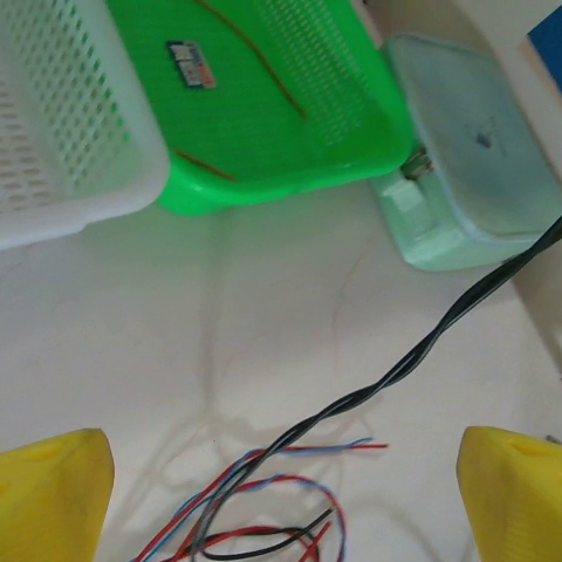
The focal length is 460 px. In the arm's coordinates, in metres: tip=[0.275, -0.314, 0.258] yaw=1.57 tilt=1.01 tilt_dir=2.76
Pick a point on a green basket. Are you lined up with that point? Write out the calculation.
Green basket: at (246, 143)
Spot straight below the gripper: (87, 488)
Error right in the image ≈ 0.094 m
Error up in the image ≈ 0.302 m
Image right, in the arm's axes = (cos(yaw), sin(yaw)) = (cos(1.57), sin(1.57)) = (0.001, 1.000)
Image up, in the arm's axes = (-sin(yaw), cos(yaw)) = (-1.000, 0.001)
Move = error right * image right + error up * image up = 0.094 * (0.001, 1.000) + 0.302 * (-1.000, 0.001) = (-0.302, 0.094) m
Target = tip + move = (0.275, -0.314) + (-0.302, 0.094) = (-0.027, -0.220) m
Length of the move = sqrt((-0.302)^2 + 0.094^2) = 0.316 m
Lined up (within 0.02 m)? 0.316 >= 0.02, so no
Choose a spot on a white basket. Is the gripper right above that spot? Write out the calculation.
White basket: at (33, 141)
Spot straight below the gripper: (87, 488)
Error right in the image ≈ -0.077 m
Error up in the image ≈ 0.232 m
Image right, in the arm's axes = (cos(yaw), sin(yaw)) = (cos(1.57), sin(1.57)) = (0.001, 1.000)
Image up, in the arm's axes = (-sin(yaw), cos(yaw)) = (-1.000, 0.001)
Move = error right * image right + error up * image up = -0.077 * (0.001, 1.000) + 0.232 * (-1.000, 0.001) = (-0.232, -0.077) m
Target = tip + move = (0.275, -0.314) + (-0.232, -0.077) = (0.043, -0.391) m
Length of the move = sqrt((-0.232)^2 + (-0.077)^2) = 0.244 m
Lined up (within 0.02 m)? 0.244 >= 0.02, so no
